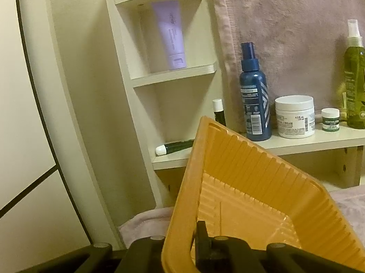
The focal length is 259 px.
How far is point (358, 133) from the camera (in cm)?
35.3
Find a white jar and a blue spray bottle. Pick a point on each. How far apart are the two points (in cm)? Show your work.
White jar: at (295, 115), depth ≈ 36.3 cm
Blue spray bottle: at (255, 96), depth ≈ 36.9 cm
Offset across the image ≈ 6.7 cm
Depth offset = 36.9 − 36.3 = 0.6 cm
Straight-line distance = √(offset across the image² + depth offset²) = √(6.7² + 0.6²) = 6.7 cm
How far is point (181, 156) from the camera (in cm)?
40.5
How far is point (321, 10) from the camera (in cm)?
33.4
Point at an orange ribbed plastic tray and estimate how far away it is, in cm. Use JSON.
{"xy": [253, 200], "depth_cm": 35.7}
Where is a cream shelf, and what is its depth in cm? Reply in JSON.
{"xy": [319, 141], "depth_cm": 35.7}
